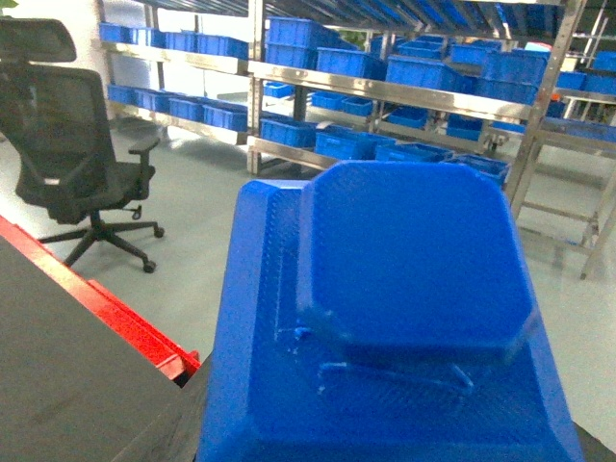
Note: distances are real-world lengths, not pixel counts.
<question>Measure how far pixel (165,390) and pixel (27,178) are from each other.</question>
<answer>1703 millimetres.</answer>
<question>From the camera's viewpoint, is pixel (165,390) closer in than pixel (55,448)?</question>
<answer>No.</answer>
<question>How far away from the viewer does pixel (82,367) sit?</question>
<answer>453 millimetres.</answer>
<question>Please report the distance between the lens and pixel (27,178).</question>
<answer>1677 millimetres.</answer>
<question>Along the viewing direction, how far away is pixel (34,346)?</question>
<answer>475 millimetres.</answer>
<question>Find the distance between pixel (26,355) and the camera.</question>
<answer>460 millimetres.</answer>
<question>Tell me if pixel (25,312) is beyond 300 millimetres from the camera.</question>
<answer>Yes.</answer>
